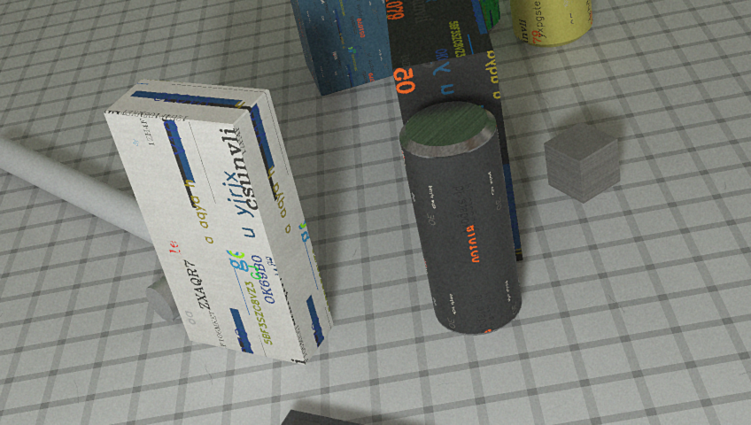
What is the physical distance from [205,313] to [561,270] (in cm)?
22.0

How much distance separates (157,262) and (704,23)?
1.575ft

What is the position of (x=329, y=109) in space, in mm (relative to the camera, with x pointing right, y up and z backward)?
(-37, 84, -912)

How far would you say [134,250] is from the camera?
0.799 metres

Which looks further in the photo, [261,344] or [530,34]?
[530,34]

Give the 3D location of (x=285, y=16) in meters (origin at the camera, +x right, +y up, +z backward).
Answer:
(-0.086, 0.189, -1.075)

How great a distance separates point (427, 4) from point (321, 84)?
0.828 ft

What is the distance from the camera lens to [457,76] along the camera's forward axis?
2.068ft

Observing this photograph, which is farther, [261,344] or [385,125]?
[385,125]

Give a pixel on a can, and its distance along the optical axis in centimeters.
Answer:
(462, 216), 60.5 centimeters

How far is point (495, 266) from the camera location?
63.0cm

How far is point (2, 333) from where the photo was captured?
74.8cm

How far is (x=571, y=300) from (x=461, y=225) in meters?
0.104

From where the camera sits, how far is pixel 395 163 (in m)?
0.828

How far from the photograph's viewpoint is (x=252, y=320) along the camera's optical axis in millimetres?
662

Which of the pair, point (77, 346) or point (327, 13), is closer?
point (77, 346)

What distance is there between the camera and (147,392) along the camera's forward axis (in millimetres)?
673

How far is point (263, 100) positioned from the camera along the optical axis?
0.591 metres
